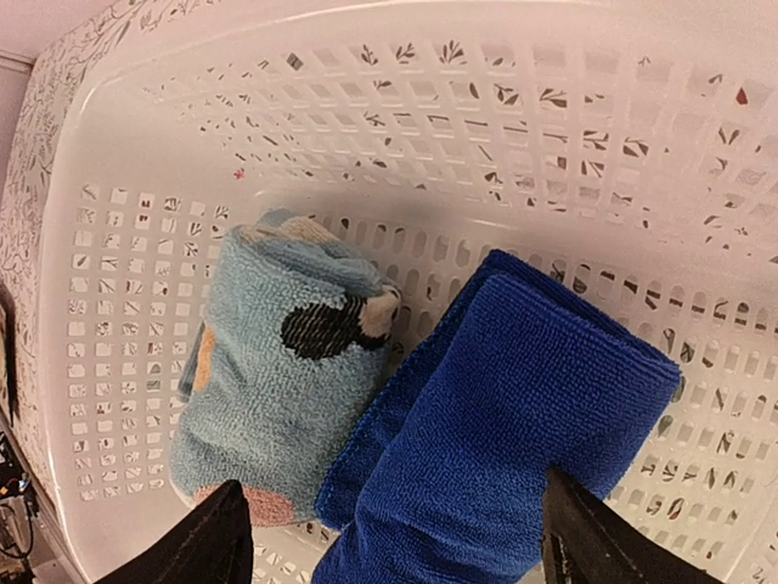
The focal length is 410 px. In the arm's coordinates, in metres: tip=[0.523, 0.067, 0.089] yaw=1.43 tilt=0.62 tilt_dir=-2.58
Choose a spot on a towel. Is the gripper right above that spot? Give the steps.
Towel: pixel (282, 371)
Spot straight below the gripper: (424, 471)
Error right in the image ≈ -0.048 m
Error up in the image ≈ 0.027 m
Image right, in the arm's axes = (cos(yaw), sin(yaw)) = (cos(1.43), sin(1.43)) = (0.140, 0.990)
Image up, in the arm's axes = (-sin(yaw), cos(yaw)) = (-0.990, 0.140)
Move = error right * image right + error up * image up = -0.048 * (0.140, 0.990) + 0.027 * (-0.990, 0.140) = (-0.033, -0.044) m
New position = tip + move = (0.523, 0.067) + (-0.033, -0.044) = (0.490, 0.023) m
Distance to move = sqrt((-0.033)^2 + (-0.044)^2) = 0.055 m
Lined up (within 0.02 m)? 0.055 >= 0.02, so no
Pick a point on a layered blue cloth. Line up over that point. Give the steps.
Layered blue cloth: pixel (539, 383)
Spot straight below the gripper: (424, 471)
Error right in the image ≈ 0.032 m
Error up in the image ≈ 0.027 m
Image right, in the arm's axes = (cos(yaw), sin(yaw)) = (cos(1.43), sin(1.43)) = (0.140, 0.990)
Image up, in the arm's axes = (-sin(yaw), cos(yaw)) = (-0.990, 0.140)
Move = error right * image right + error up * image up = 0.032 * (0.140, 0.990) + 0.027 * (-0.990, 0.140) = (-0.022, 0.035) m
New position = tip + move = (0.523, 0.067) + (-0.022, 0.035) = (0.501, 0.102) m
Distance to move = sqrt((-0.022)^2 + 0.035^2) = 0.041 m
Lined up already (within 0.02 m)? 0.041 >= 0.02, so no
